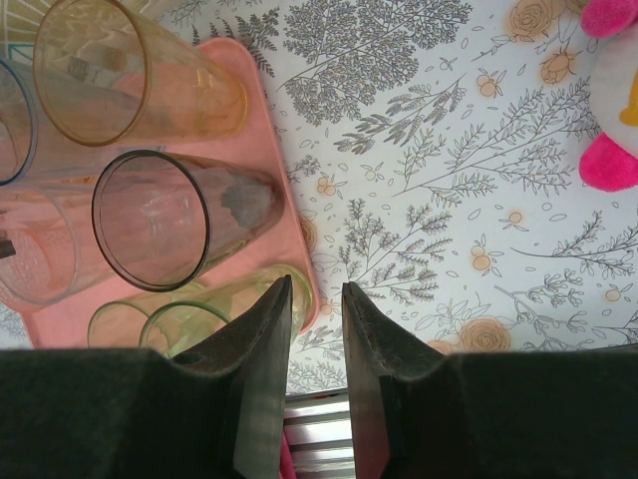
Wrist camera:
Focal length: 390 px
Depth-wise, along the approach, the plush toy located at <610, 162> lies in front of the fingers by 11.2 cm.
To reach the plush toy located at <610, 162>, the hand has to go right.
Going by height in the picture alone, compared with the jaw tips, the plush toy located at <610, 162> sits higher.
